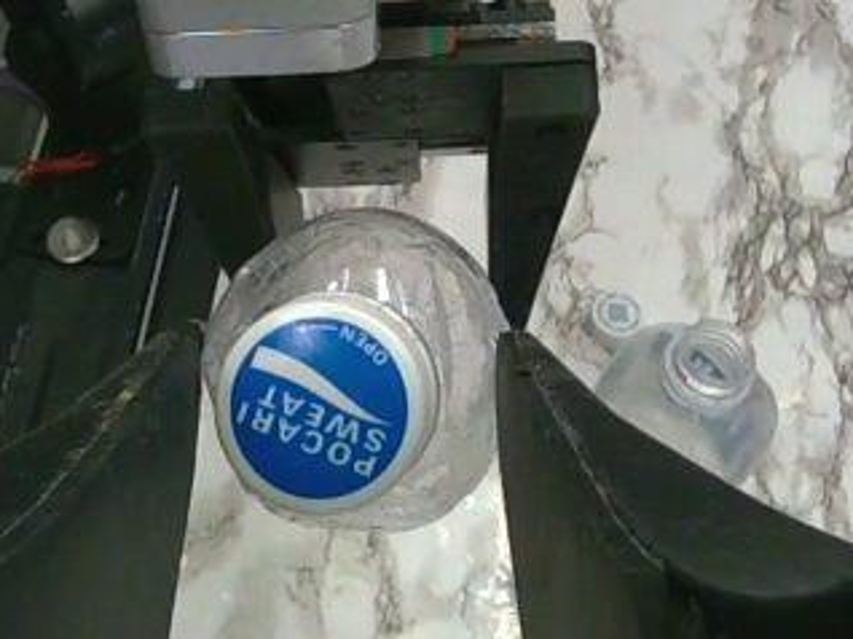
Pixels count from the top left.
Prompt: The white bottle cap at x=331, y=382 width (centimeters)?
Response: 3.2 cm

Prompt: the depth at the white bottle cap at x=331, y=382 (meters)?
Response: 0.141 m

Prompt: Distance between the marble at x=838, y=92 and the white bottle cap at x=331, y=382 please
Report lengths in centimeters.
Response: 62.7 cm

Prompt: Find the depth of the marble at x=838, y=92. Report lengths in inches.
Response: 26.8 in

